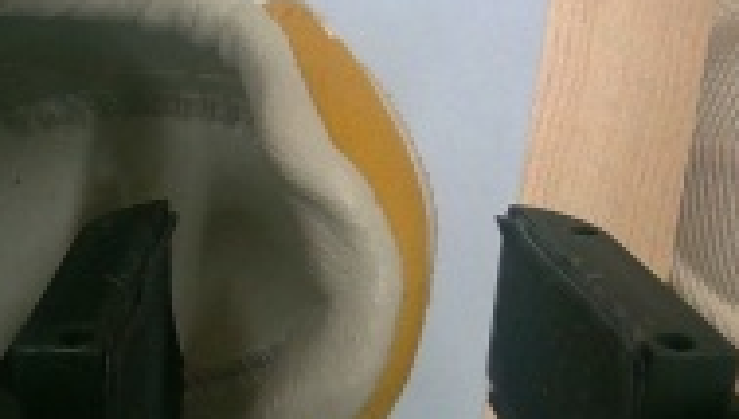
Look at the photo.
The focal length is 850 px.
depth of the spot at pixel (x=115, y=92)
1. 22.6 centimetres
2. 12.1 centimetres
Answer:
2. 12.1 centimetres
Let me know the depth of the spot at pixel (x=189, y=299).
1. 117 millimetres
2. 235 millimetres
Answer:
1. 117 millimetres
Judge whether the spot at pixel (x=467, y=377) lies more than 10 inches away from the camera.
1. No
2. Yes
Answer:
1. No
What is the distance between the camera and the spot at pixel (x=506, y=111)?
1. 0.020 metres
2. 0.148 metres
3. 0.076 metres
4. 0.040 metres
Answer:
2. 0.148 metres
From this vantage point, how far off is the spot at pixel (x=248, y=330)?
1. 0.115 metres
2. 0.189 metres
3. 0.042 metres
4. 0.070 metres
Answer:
1. 0.115 metres
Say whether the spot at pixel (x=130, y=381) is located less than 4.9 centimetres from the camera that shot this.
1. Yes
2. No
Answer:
2. No
